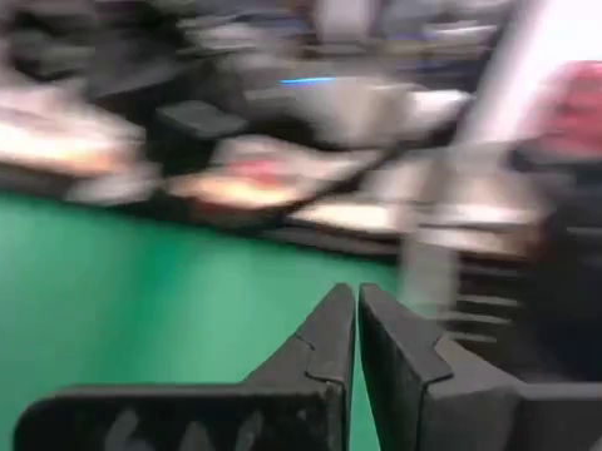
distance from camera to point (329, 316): 82 millimetres
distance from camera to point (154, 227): 503 millimetres
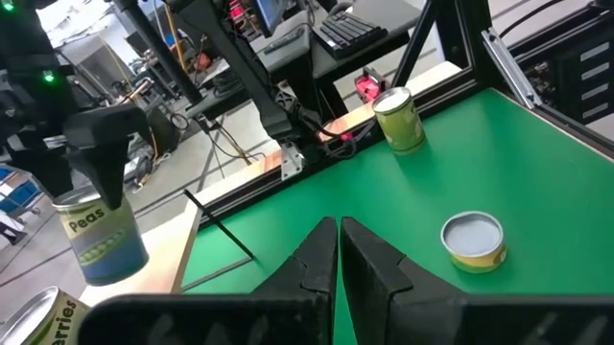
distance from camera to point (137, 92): 3937 millimetres
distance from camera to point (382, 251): 76 millimetres
